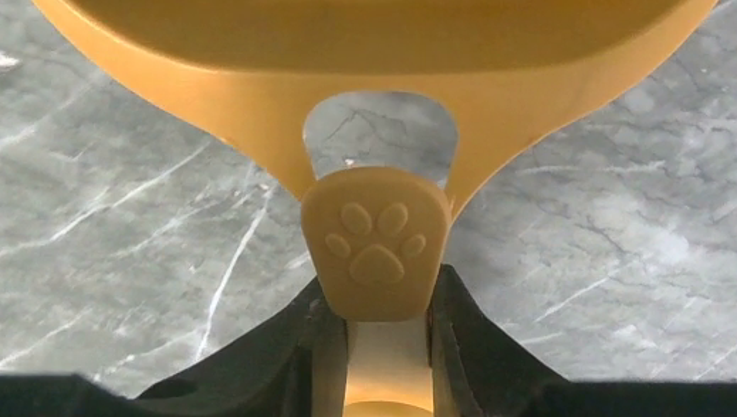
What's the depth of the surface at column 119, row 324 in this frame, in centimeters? It's about 20.8 centimeters away.
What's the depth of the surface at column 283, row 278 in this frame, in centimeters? It's about 20.1 centimeters away.
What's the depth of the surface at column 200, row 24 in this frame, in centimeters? It's about 9.1 centimeters away.
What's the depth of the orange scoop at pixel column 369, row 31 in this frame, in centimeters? It's about 9.5 centimeters away.
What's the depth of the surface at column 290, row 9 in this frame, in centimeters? It's about 9.9 centimeters away.
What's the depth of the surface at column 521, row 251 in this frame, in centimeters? It's about 20.3 centimeters away.
